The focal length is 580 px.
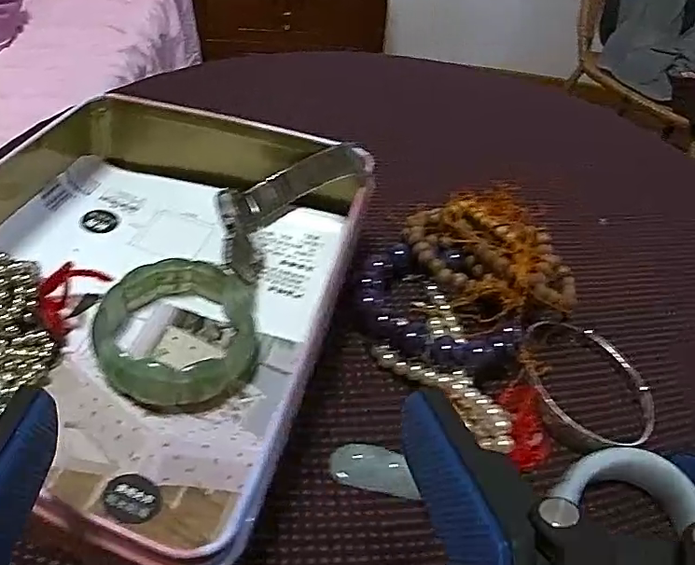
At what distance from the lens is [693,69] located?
1219 mm

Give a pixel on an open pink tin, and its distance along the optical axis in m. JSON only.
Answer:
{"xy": [73, 518], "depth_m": 0.114}

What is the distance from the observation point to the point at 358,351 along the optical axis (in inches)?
9.21

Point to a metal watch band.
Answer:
(297, 184)

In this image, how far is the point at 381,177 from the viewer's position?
0.333 meters

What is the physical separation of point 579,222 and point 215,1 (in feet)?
4.371

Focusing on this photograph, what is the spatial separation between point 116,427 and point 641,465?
0.193 m

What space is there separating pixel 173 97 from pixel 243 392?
0.256 metres

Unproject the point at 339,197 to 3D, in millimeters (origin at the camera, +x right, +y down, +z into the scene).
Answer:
(-4, -41, 277)

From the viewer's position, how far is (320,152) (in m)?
0.264

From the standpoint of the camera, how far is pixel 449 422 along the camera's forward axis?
106 mm

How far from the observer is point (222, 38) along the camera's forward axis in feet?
4.671

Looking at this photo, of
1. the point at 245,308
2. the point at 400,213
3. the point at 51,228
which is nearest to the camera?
the point at 245,308

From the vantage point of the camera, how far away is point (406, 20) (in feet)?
6.092

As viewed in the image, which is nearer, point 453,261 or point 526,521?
point 526,521

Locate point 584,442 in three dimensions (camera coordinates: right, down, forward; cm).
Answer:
(9.6, 6.3, 20.8)

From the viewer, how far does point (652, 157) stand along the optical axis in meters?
0.412

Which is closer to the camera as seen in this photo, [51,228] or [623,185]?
[51,228]

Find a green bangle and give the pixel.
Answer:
(173, 333)

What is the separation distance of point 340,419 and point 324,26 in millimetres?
1431
